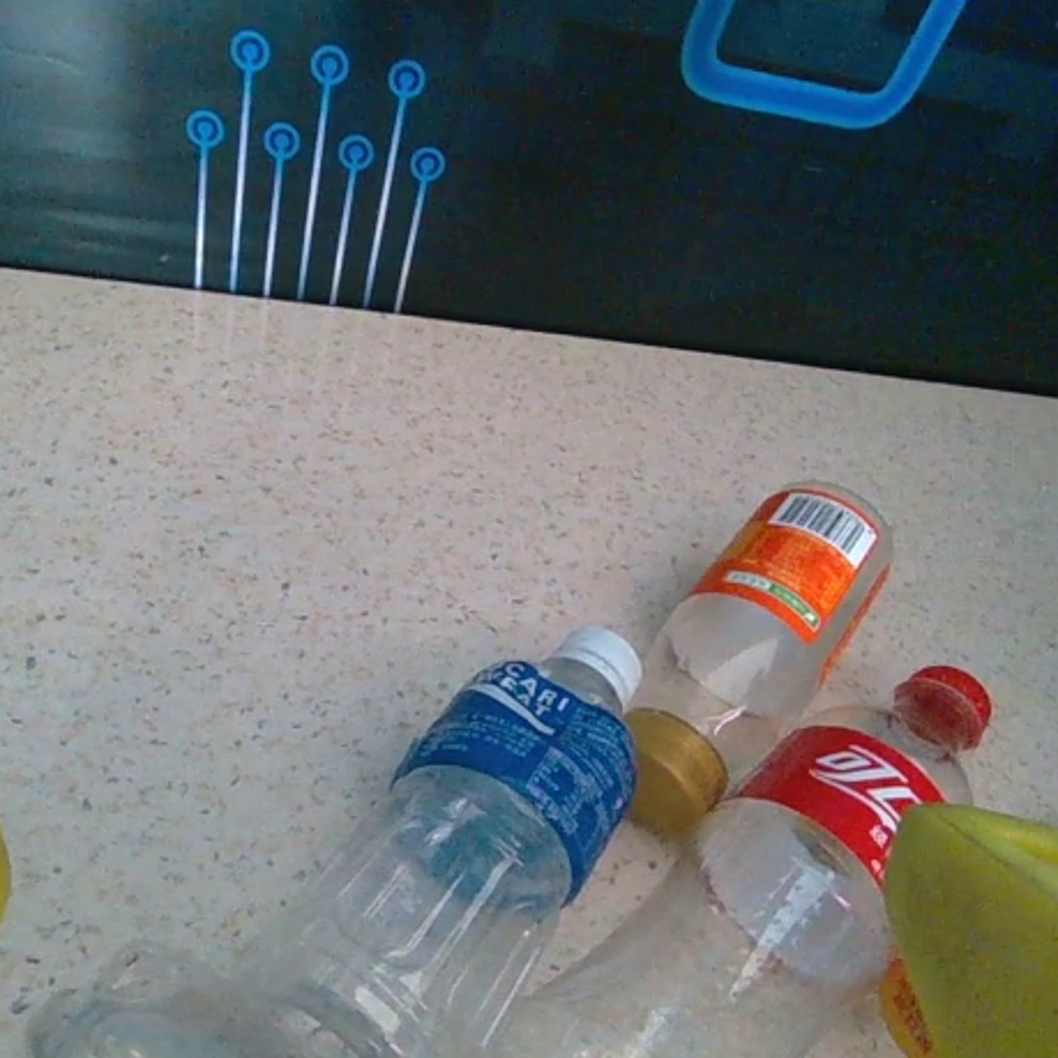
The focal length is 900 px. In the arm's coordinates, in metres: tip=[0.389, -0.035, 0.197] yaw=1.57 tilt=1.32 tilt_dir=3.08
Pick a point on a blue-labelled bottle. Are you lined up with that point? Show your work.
Blue-labelled bottle: pixel (501, 796)
Spot straight below the gripper: below the image
Error right in the image: about 0.042 m
Error up in the image: about 0.080 m
Image right, in the arm's axes = (cos(yaw), sin(yaw)) = (cos(1.57), sin(1.57)) = (0.001, 1.000)
Image up, in the arm's axes = (-sin(yaw), cos(yaw)) = (-1.000, 0.001)
Move = error right * image right + error up * image up = 0.042 * (0.001, 1.000) + 0.080 * (-1.000, 0.001) = (-0.080, 0.042) m
Goal = tip + move = (0.389, -0.035) + (-0.080, 0.042) = (0.309, 0.007) m
Distance to move = sqrt((-0.080)^2 + 0.042^2) = 0.090 m
Lined up (within 0.02 m)? 0.090 >= 0.02, so no
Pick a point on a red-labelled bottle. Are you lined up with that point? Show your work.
Red-labelled bottle: pixel (835, 807)
Spot straight below the gripper: below the image
Error right in the image: about 0.141 m
Error up in the image: about 0.089 m
Image right, in the arm's axes = (cos(yaw), sin(yaw)) = (cos(1.57), sin(1.57)) = (0.001, 1.000)
Image up, in the arm's axes = (-sin(yaw), cos(yaw)) = (-1.000, 0.001)
Move = error right * image right + error up * image up = 0.141 * (0.001, 1.000) + 0.089 * (-1.000, 0.001) = (-0.089, 0.141) m
Goal = tip + move = (0.389, -0.035) + (-0.089, 0.141) = (0.300, 0.106) m
Distance to move = sqrt((-0.089)^2 + 0.141^2) = 0.167 m
Lined up (within 0.02 m)? 0.167 >= 0.02, so no
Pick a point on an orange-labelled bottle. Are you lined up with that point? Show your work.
Orange-labelled bottle: pixel (773, 593)
Spot straight below the gripper: below the image
Error right in the image: about 0.146 m
Error up in the image: about 0.174 m
Image right, in the arm's axes = (cos(yaw), sin(yaw)) = (cos(1.57), sin(1.57)) = (0.001, 1.000)
Image up, in the arm's axes = (-sin(yaw), cos(yaw)) = (-1.000, 0.001)
Move = error right * image right + error up * image up = 0.146 * (0.001, 1.000) + 0.174 * (-1.000, 0.001) = (-0.174, 0.146) m
Goal = tip + move = (0.389, -0.035) + (-0.174, 0.146) = (0.215, 0.111) m
Distance to move = sqrt((-0.174)^2 + 0.146^2) = 0.227 m
Lined up (within 0.02 m)? 0.227 >= 0.02, so no
